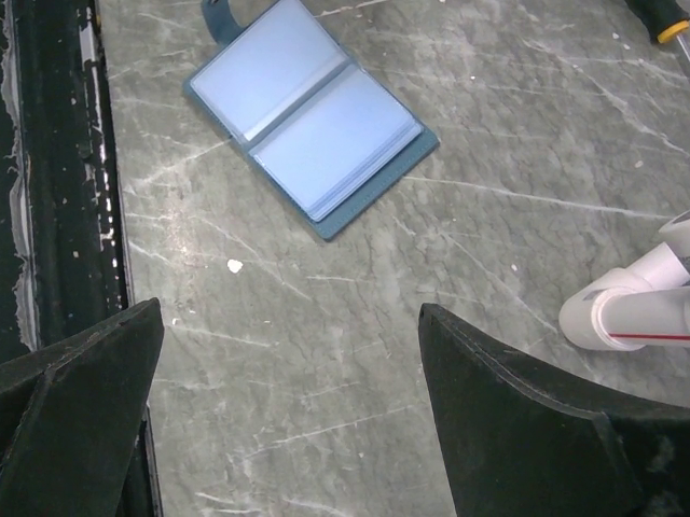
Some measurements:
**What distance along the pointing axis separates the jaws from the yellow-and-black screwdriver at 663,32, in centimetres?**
22.7 centimetres.

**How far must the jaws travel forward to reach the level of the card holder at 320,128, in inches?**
7.3 inches.

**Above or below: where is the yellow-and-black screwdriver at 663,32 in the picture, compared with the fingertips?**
Above.

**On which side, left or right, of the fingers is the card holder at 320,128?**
Right.

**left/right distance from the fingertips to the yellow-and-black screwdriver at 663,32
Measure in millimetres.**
Right: 240 millimetres.

